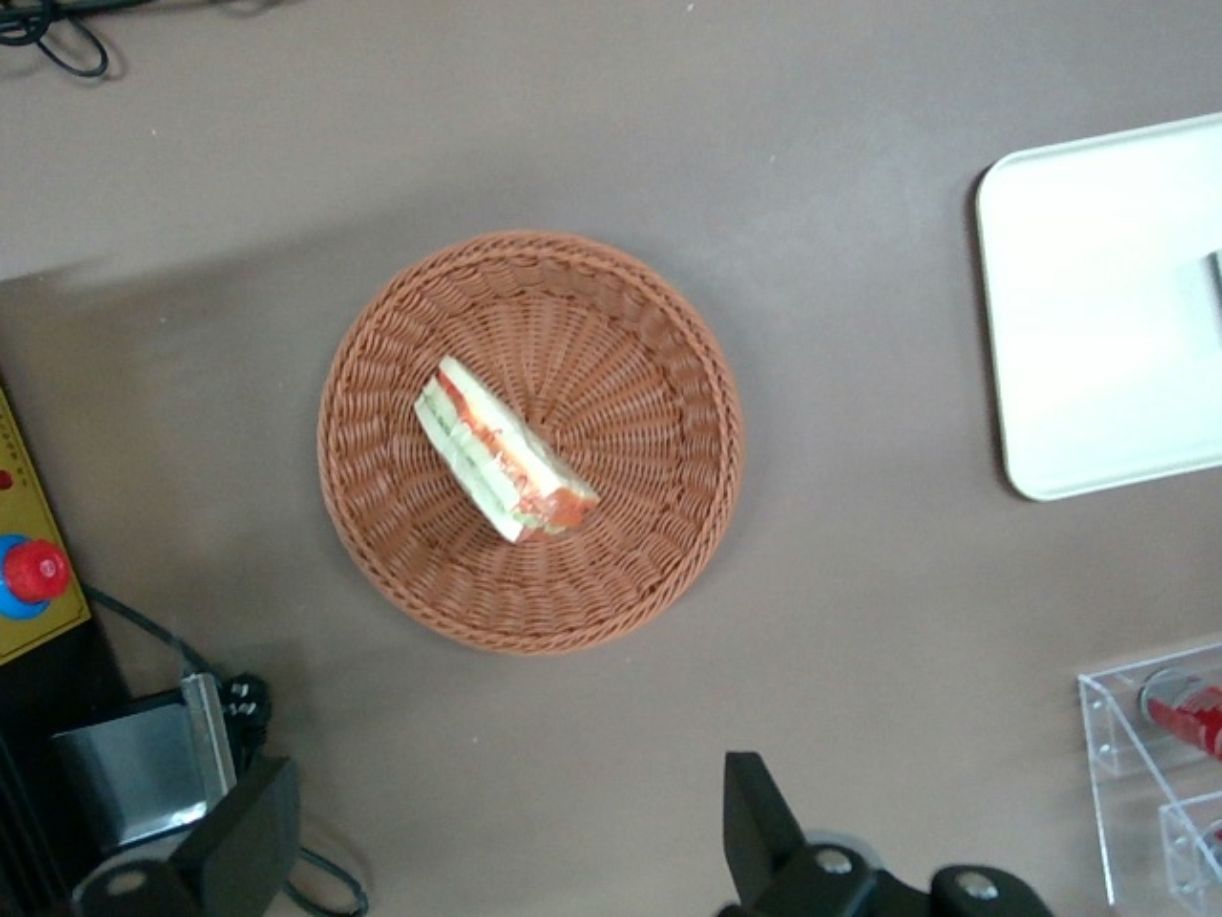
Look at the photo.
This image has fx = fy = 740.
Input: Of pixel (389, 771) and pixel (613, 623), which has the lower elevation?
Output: pixel (389, 771)
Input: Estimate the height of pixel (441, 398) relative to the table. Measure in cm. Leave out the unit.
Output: 4.3
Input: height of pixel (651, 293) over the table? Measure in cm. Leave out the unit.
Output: 5.8
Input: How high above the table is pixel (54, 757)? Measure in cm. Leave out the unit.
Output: 6.7
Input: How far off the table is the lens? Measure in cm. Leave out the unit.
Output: 56.4
